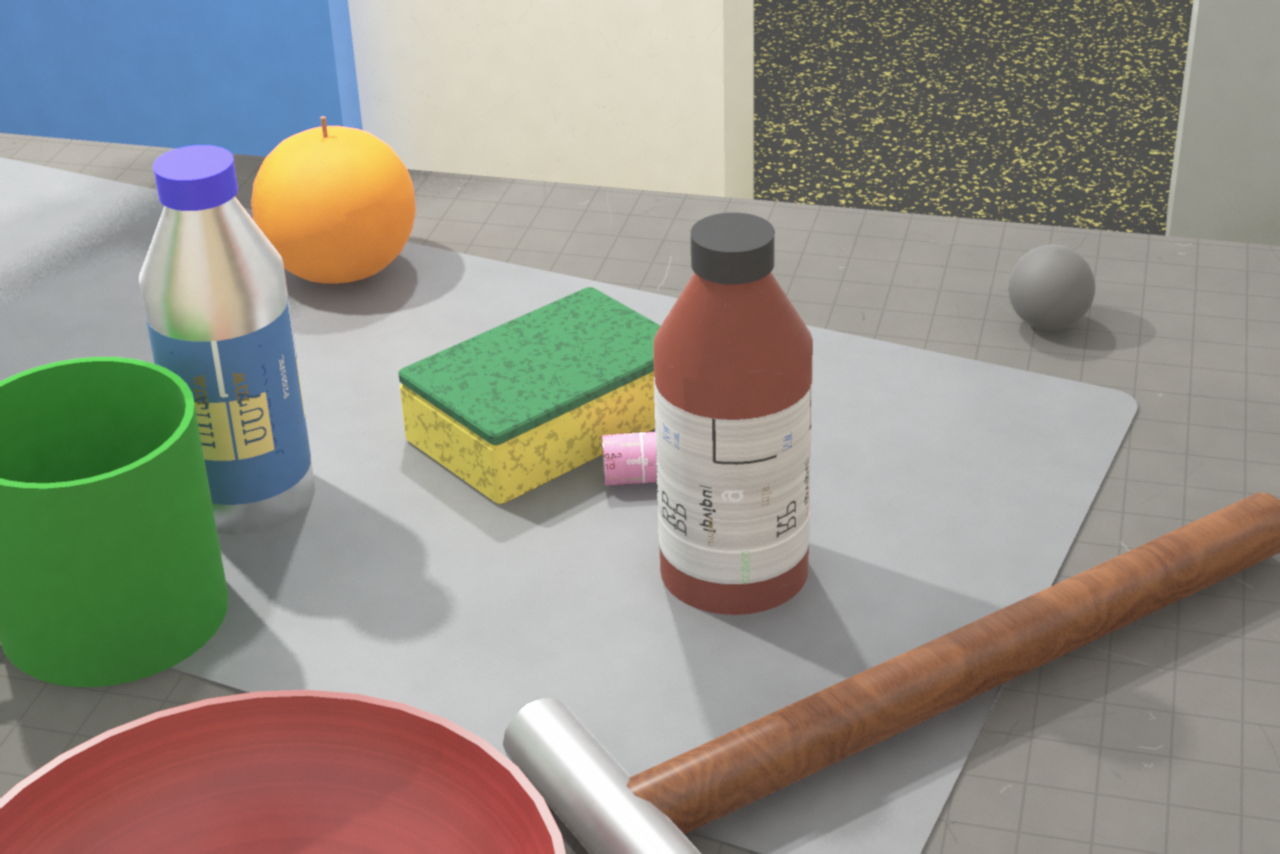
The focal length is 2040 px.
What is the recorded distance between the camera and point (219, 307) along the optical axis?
2.549 ft

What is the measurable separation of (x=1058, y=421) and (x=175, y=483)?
15.05 inches

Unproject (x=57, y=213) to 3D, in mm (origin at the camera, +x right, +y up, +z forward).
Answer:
(-310, 113, 1082)

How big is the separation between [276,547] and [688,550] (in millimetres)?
175

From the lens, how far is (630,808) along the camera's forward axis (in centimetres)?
65.8

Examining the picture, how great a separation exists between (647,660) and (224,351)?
7.98 inches

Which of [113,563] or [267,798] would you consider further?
[113,563]

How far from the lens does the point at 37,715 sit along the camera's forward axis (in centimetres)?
74.7

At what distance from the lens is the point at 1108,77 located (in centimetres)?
292.6

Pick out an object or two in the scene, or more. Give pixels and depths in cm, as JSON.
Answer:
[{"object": "sponge", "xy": [533, 393], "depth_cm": 85.0}]

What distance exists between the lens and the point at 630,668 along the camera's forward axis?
757 millimetres

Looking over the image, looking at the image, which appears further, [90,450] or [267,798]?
[90,450]

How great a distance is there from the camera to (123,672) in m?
0.756

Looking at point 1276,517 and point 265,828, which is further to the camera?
point 1276,517

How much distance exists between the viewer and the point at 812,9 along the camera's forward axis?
317.3 centimetres

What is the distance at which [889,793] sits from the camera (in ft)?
2.289

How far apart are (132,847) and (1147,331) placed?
528 millimetres

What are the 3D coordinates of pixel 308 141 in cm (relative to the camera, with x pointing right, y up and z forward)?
(-15.9, 13.7, 97.7)
